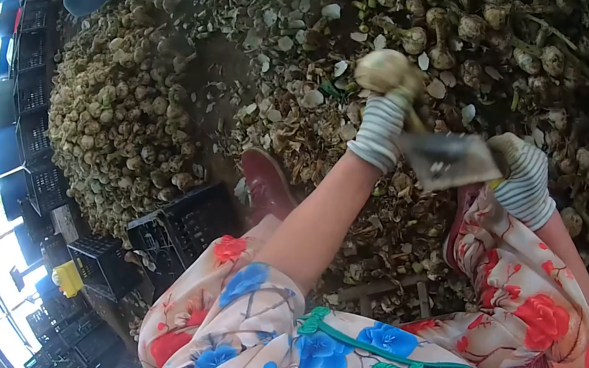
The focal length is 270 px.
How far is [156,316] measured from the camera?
1.067 feet

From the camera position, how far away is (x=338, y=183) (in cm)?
30.6

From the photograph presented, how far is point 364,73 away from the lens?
0.28 metres

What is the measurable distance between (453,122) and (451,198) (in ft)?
0.52

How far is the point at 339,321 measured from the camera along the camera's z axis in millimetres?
235

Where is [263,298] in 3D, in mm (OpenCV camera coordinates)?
(-32, 115, 258)

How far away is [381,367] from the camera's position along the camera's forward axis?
0.16 metres

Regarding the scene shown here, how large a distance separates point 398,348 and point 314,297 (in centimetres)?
53.8

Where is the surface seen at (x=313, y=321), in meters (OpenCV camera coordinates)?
(0.017, 0.126, 0.229)

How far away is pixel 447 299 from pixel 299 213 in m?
0.48

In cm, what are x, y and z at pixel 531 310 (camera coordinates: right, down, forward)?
(19.1, 9.4, 13.8)

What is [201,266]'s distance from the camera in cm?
43.9

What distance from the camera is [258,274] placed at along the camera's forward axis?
28.2 centimetres

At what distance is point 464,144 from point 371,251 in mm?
419

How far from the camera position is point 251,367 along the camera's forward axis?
15.4 cm

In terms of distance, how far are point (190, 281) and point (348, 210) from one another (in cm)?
27.3

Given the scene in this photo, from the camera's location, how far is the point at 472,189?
17.03 inches
